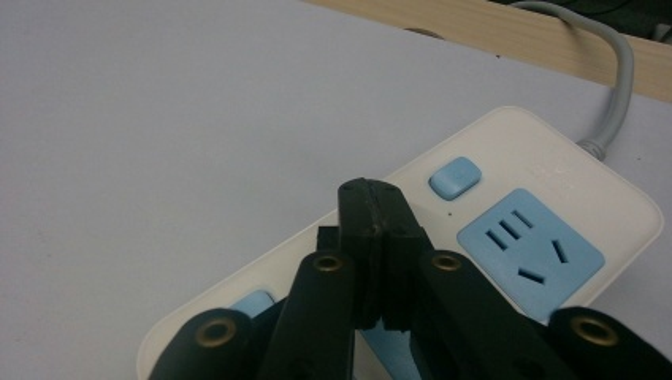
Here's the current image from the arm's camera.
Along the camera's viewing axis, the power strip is 12 cm out.
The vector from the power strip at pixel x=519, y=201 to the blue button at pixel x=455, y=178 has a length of 2 cm.
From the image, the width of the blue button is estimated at 1 cm.
